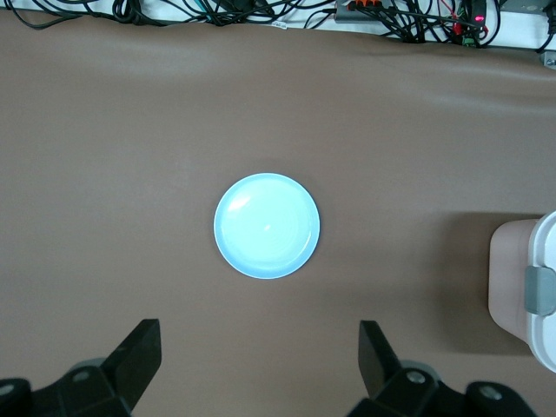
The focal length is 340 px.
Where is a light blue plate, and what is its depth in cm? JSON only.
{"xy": [267, 223], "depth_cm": 60.5}
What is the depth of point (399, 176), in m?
0.614
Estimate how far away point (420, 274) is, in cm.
61.0
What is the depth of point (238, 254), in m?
0.604
